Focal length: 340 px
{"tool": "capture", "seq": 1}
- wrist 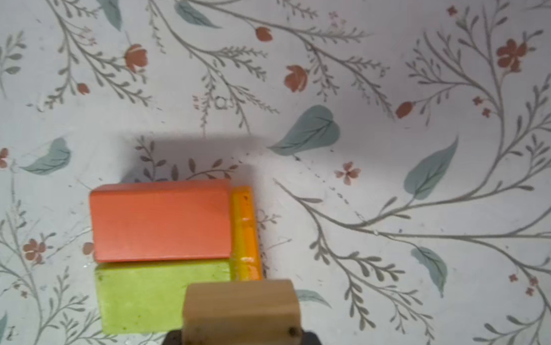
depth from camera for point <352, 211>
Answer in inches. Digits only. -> 7
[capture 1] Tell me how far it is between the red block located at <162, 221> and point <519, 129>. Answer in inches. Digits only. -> 7
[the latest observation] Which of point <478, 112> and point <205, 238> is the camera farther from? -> point <478, 112>
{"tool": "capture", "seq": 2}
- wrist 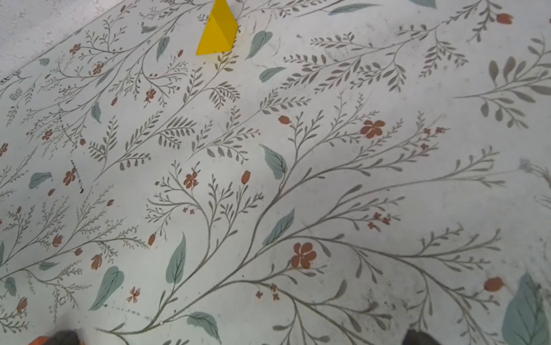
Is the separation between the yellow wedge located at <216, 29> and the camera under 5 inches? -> no
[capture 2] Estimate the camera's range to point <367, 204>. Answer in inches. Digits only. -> 8
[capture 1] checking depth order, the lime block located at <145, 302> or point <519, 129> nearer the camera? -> lime block located at <145, 302>
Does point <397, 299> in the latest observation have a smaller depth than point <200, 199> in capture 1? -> no
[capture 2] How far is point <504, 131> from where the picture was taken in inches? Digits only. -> 8
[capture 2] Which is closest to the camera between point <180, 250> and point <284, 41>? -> point <180, 250>
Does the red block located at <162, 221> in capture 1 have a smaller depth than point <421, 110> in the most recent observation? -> yes
